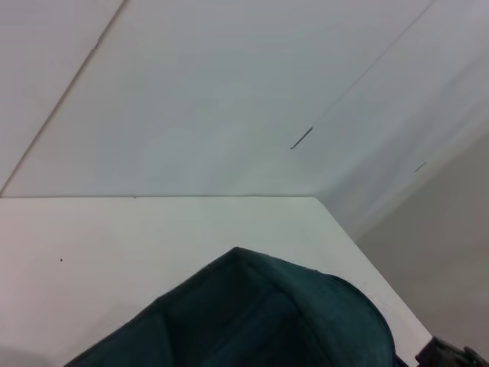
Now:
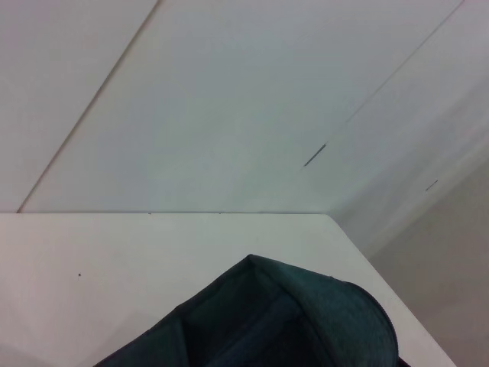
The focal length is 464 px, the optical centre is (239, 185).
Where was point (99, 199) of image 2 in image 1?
[81, 183]
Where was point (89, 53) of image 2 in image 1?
[65, 36]
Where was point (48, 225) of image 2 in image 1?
[29, 210]
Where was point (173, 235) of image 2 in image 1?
[158, 219]
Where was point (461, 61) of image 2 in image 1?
[449, 44]
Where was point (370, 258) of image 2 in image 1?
[357, 238]
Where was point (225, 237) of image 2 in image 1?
[211, 221]
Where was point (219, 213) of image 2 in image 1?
[205, 197]
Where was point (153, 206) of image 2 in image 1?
[138, 190]
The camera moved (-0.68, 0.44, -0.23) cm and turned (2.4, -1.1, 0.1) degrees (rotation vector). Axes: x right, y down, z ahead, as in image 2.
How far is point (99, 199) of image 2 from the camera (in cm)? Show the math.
In image 1: (81, 183)
Lens distortion: small
With the camera's turn undone = (81, 183) rotated by (-2.4, 1.1, -0.1) degrees = (91, 203)
Parallax in x = 91 - 99 = -8 px, too small to triangulate
Depth ~ 44.5 cm
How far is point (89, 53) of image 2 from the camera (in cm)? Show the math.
In image 1: (65, 36)
Lens distortion: small
With the camera's turn undone = (65, 36) rotated by (-2.4, 1.1, -0.1) degrees = (77, 58)
Parallax in x = 77 - 89 = -12 px
Pixels from centre = 77 - 239 = -162 px
Depth = (focal length * move right - pixels from centre * move ahead) / parallax = (464 * (-0.68) - (-162) * (-0.23)) / (-12) = (-315.52 - 37.26) / (-12) = -352.78 / (-12) = 29.4 cm
